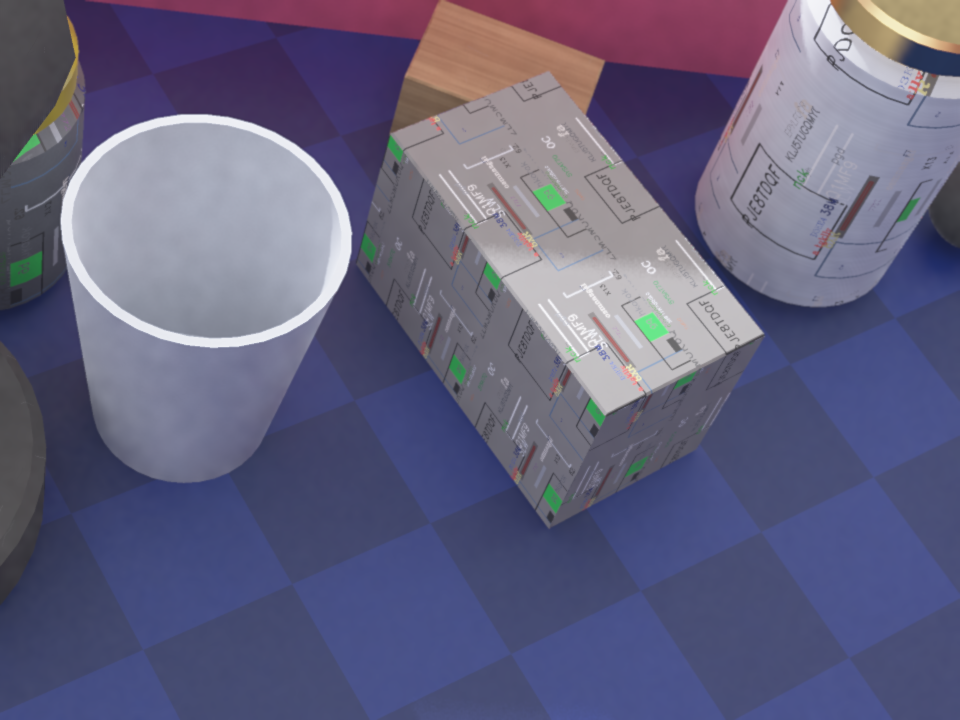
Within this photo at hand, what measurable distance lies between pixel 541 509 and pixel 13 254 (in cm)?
19.5

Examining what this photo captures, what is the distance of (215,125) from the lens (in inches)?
22.67

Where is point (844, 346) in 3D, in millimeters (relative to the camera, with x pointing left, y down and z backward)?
(-139, -5, -712)

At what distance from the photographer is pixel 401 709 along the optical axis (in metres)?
0.594

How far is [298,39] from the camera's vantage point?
0.739 m

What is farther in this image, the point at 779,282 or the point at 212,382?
the point at 779,282

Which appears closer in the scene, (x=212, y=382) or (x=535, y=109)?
(x=212, y=382)

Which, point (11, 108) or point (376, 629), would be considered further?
point (376, 629)

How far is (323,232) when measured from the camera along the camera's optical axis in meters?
0.578

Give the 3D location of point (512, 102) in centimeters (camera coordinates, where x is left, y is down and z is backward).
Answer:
(-1.1, -8.8, -64.1)

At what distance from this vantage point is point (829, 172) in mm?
650

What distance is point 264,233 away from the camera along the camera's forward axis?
604 mm

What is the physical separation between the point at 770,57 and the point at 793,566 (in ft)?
0.585

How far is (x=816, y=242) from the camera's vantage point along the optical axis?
67.9 cm

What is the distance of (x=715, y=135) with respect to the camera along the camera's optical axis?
0.758 m

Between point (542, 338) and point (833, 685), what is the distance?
0.158 m

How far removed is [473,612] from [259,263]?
13.5 centimetres
